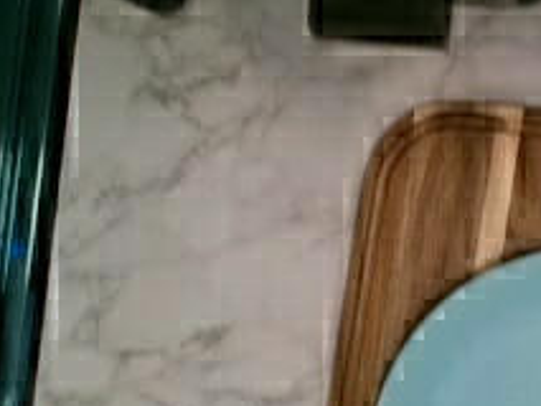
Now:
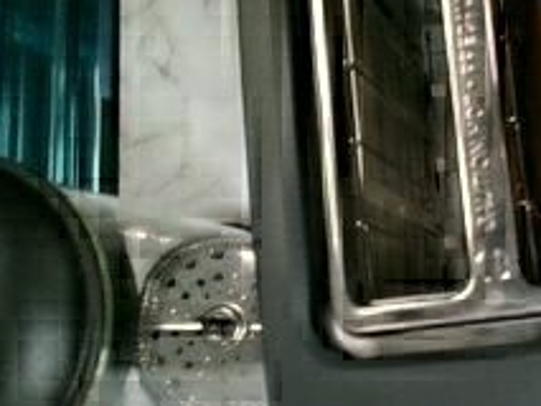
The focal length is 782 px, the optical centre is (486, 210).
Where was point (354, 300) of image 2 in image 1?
out of view
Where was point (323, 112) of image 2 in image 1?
out of view
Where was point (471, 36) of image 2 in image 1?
out of view
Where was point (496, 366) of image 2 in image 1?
out of view
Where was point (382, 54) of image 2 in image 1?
out of view
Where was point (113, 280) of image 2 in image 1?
out of view
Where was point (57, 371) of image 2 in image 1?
out of view
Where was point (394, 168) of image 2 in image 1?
out of view
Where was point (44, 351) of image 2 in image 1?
out of view
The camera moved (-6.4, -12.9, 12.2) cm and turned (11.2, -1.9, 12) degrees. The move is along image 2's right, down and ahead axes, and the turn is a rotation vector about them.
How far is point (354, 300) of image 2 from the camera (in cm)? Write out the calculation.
In image 1: out of view, so can't triangulate
Depth by eye ≈ 21.6 cm
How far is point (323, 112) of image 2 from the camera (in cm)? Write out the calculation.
In image 1: out of view, so can't triangulate
Depth by eye ≈ 22.3 cm
